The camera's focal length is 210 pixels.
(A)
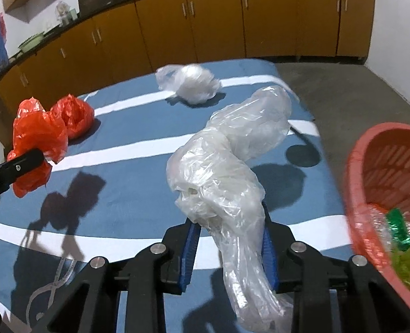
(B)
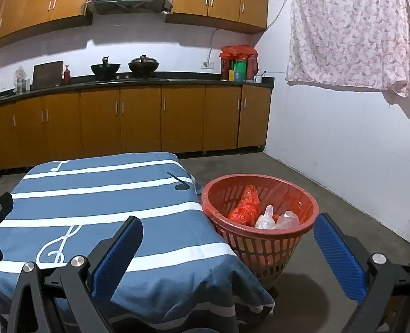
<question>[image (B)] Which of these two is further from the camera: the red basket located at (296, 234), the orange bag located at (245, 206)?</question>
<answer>The orange bag is deeper.</answer>
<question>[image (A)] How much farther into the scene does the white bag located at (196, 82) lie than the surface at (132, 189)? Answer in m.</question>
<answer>0.052 metres behind.</answer>
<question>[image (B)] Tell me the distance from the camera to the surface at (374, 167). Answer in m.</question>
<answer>About 1.051 metres.</answer>
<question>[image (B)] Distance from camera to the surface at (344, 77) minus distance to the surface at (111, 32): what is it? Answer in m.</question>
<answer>Depth difference is -0.625 metres.</answer>
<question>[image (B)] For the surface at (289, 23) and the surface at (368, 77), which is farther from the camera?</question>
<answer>My answer is the surface at (289, 23).</answer>
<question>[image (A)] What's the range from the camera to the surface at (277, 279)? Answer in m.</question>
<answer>It's 0.061 metres away.</answer>
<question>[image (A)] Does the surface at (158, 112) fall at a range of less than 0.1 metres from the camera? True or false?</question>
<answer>False.</answer>
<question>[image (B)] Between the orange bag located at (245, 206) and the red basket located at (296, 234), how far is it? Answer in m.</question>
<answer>About 0.182 metres, straight-line.</answer>
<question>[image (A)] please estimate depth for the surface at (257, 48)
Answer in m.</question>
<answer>1.370 metres or so.</answer>
